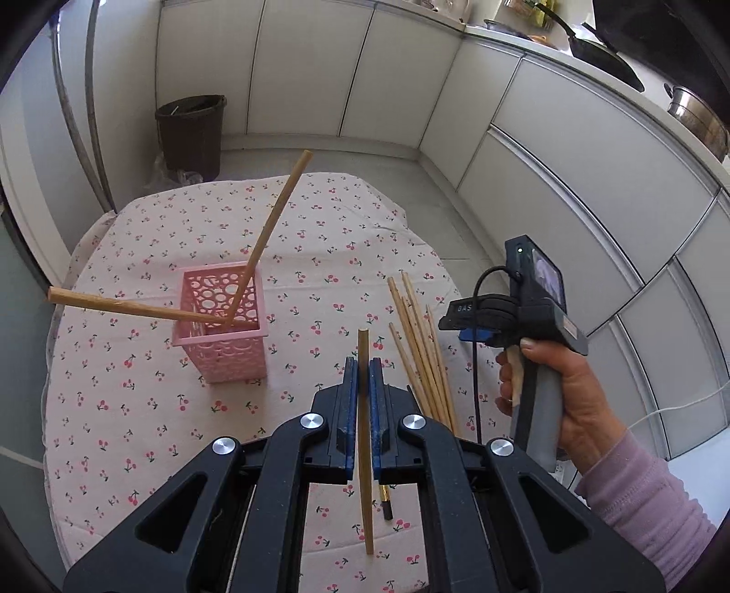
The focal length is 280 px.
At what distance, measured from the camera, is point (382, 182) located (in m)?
1.091

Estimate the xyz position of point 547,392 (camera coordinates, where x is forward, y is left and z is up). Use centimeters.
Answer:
(17.1, -13.7, -7.1)

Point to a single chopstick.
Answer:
(365,438)

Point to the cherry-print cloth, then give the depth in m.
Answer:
(137, 411), 0.205 m

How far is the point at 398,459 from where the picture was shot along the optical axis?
0.067 meters

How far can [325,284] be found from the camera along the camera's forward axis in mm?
367

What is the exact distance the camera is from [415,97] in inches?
39.11

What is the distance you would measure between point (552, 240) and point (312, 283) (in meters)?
0.677

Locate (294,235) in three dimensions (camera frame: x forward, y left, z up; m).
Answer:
(0.397, 0.104, 0.091)

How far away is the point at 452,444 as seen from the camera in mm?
66

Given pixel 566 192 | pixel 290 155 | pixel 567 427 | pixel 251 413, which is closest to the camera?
pixel 567 427

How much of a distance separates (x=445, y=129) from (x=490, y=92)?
0.303m

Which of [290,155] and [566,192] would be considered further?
[290,155]

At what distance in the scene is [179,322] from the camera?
0.596 ft

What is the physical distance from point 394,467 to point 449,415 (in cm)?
26.3

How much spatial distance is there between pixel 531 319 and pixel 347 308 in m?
0.223

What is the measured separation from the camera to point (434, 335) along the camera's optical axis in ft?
1.173

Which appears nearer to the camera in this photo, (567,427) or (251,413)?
(567,427)

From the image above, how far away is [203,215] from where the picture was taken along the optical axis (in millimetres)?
381

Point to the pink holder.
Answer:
(222,332)
